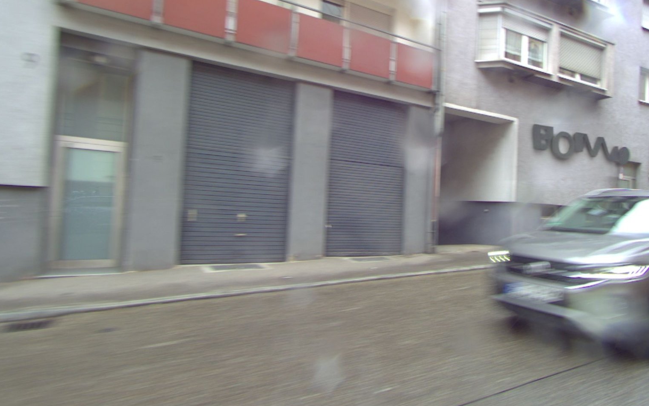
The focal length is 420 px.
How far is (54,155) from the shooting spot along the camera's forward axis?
806 centimetres

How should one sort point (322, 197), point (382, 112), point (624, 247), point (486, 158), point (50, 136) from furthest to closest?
point (486, 158), point (382, 112), point (322, 197), point (50, 136), point (624, 247)

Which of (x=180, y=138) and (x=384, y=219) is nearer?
(x=180, y=138)

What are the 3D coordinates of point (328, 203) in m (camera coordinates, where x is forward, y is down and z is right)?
(10.01, 0.00, 0.10)

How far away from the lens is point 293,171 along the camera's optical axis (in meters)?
9.47

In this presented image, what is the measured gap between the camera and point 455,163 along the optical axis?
14585 mm

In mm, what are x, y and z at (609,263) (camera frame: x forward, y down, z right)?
(3948, 571, 2776)

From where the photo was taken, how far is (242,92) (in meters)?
8.98

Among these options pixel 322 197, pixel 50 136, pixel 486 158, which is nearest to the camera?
pixel 50 136

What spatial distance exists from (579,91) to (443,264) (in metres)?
8.84

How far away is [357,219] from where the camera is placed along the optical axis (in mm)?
10336

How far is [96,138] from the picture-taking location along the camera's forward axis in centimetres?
837

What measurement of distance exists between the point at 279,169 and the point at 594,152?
12476 millimetres

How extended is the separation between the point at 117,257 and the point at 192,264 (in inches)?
53.3

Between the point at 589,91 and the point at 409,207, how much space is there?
26.3 ft

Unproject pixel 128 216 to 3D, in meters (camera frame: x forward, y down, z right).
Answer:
(7.93, 0.24, -3.56)

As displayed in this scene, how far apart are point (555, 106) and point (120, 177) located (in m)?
12.8

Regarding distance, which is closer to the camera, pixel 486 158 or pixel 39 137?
pixel 39 137

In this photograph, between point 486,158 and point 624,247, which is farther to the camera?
point 486,158

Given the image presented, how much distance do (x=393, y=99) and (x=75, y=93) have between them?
695 centimetres

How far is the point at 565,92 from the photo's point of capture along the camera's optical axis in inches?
532

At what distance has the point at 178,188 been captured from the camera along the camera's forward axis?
843cm

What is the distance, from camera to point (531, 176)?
42.0 ft
